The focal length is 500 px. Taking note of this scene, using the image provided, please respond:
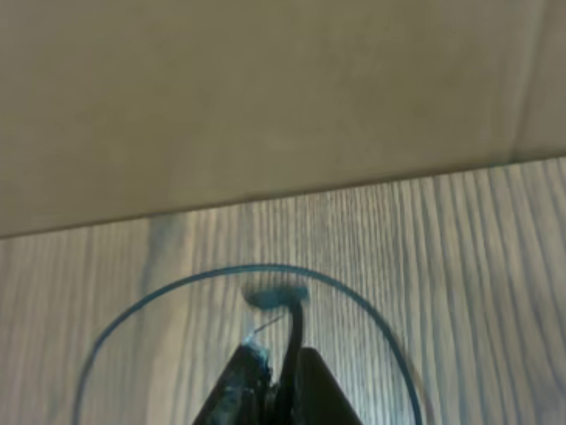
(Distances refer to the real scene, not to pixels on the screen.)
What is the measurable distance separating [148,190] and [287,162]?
0.088 m

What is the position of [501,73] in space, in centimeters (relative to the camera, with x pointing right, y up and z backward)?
(9.2, 5.8, -20.7)

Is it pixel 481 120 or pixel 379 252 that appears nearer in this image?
pixel 481 120

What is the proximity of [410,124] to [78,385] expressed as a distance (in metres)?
0.254

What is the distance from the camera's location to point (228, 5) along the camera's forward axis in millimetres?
166

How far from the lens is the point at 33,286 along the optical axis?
355 millimetres

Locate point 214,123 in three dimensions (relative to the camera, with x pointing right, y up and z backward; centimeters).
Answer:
(-3.2, 4.2, -23.4)

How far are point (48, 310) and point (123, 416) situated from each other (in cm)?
9.3

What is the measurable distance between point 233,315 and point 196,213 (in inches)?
2.85

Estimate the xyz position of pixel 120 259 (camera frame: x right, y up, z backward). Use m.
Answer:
(-0.108, -0.031, -0.337)

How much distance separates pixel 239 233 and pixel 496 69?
6.88 inches

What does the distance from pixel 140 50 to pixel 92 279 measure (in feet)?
0.663

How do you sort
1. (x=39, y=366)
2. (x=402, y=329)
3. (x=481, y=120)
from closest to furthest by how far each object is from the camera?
(x=481, y=120) → (x=402, y=329) → (x=39, y=366)

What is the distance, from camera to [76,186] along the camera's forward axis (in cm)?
29.1

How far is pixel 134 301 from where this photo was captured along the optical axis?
32.4 cm

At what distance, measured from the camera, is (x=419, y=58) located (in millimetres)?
197

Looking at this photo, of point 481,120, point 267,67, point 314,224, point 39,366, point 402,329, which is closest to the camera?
point 267,67

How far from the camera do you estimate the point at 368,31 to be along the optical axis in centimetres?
18.2

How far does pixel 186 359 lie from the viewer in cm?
30.0

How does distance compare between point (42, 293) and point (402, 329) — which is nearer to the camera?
point (402, 329)

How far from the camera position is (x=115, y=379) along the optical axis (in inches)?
12.29

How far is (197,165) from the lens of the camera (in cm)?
27.1

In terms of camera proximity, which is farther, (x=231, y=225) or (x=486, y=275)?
(x=231, y=225)
